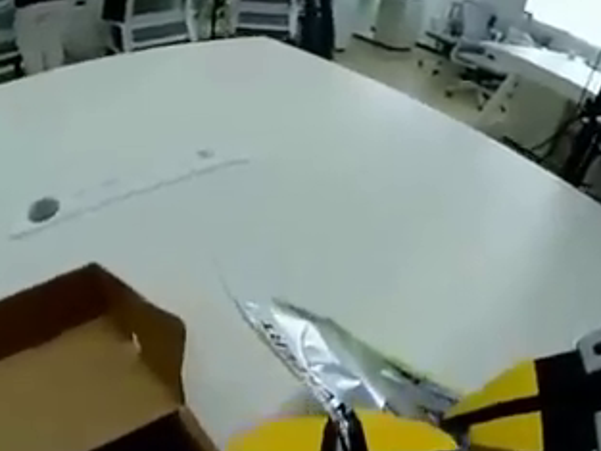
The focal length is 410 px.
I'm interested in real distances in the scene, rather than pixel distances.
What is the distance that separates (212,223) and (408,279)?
19.6 centimetres

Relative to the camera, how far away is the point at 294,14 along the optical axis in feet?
9.420

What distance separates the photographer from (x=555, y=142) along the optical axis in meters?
2.067

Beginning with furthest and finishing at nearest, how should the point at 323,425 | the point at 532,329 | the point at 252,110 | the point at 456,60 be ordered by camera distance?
the point at 456,60 → the point at 252,110 → the point at 532,329 → the point at 323,425

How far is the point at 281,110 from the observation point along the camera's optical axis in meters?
0.636

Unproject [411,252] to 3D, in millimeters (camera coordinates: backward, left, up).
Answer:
(-392, -110, -27)

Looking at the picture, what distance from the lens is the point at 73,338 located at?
0.242 m

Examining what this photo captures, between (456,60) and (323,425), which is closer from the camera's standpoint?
(323,425)

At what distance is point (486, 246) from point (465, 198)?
3.76 inches

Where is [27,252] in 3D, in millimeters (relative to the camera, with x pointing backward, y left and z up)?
(-332, 269, -24)

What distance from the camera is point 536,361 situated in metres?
0.150

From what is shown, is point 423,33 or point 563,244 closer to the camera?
point 563,244

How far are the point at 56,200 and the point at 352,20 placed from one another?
423.7 centimetres

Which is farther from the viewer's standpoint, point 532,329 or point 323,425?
point 532,329

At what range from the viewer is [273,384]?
0.868 ft

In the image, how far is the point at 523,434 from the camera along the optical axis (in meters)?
0.129

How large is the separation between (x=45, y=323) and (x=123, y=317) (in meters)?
0.076

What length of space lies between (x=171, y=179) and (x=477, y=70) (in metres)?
3.772

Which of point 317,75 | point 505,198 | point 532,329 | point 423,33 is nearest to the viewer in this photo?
point 532,329

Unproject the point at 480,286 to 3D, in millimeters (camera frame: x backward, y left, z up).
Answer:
(-362, -173, -59)

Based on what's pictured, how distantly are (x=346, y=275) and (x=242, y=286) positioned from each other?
93 mm

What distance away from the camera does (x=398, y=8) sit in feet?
13.435

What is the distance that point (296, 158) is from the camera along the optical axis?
0.516 m
